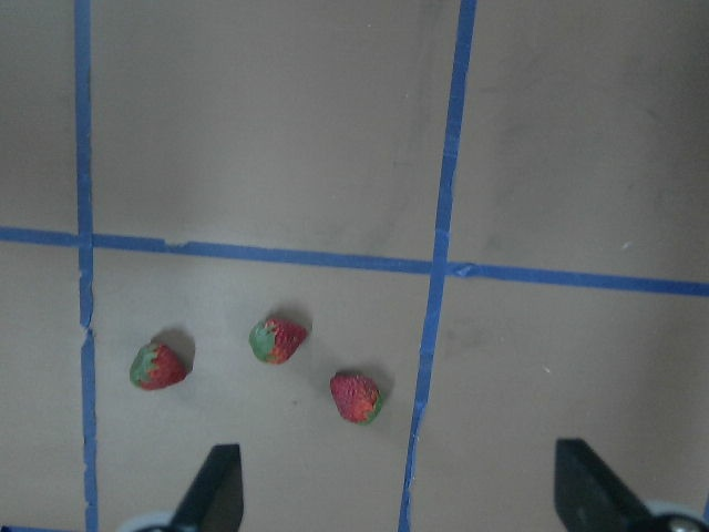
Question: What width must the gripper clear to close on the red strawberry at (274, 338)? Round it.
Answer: I'd estimate 3cm.

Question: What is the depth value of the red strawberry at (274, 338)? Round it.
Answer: Approximately 34cm.

